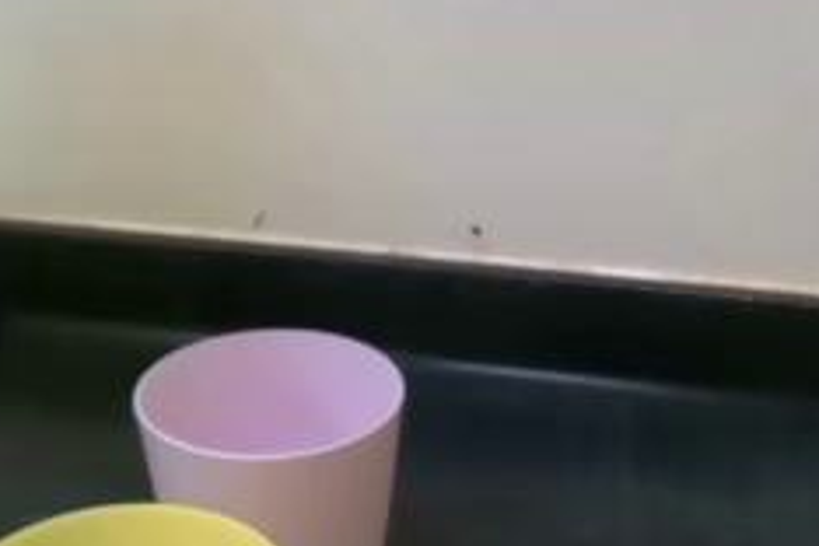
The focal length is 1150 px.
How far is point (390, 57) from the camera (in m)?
0.47
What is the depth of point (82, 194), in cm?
52.5
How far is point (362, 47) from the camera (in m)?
0.47
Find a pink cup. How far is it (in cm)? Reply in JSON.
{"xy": [271, 404], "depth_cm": 35.1}
